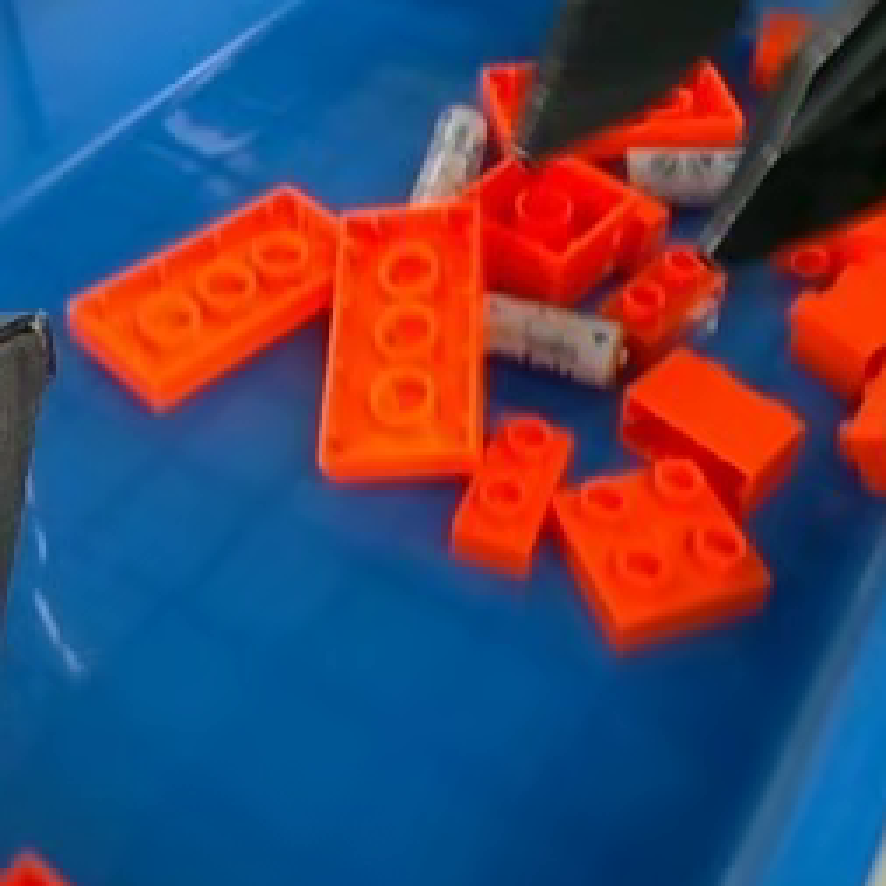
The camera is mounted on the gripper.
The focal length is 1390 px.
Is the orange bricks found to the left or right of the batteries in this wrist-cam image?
left
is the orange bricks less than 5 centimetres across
yes
